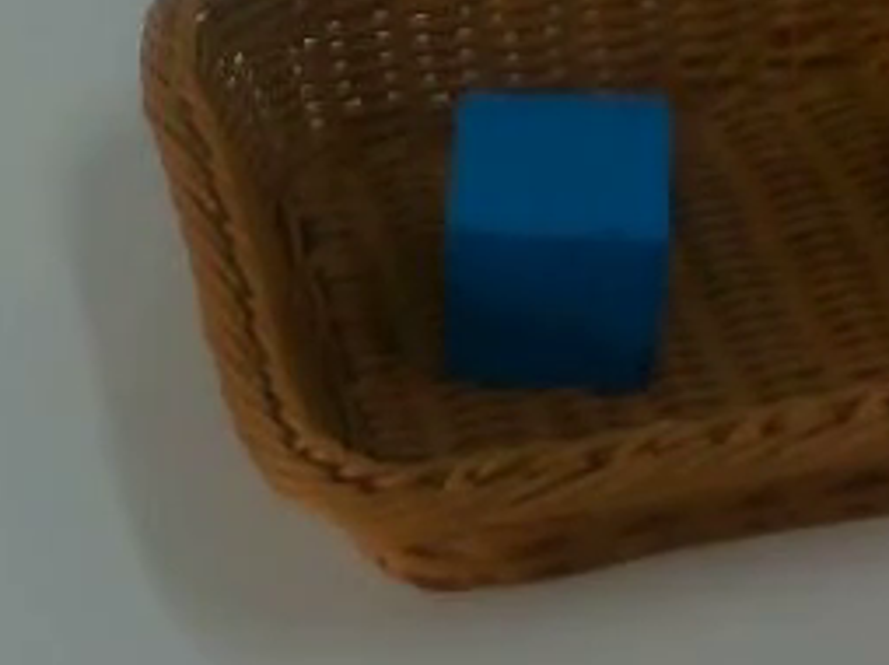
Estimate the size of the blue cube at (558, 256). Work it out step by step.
Real span ≈ 6.8 cm
Edges: (558, 96), (558, 386)
Span in the image = 386 - 96 = 290 px
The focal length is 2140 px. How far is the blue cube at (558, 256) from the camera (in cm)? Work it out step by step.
Depth = focal length × real span / span in the image = 2140 × 6.8 / 290 = 50.2 cm
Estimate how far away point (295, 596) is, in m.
0.496
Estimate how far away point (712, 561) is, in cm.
49.5
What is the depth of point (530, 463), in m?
0.435
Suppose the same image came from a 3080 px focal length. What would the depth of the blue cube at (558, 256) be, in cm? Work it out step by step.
Depth = focal length × real span / span in the image = 3080 × 6.8 / 290 = 72.2 cm
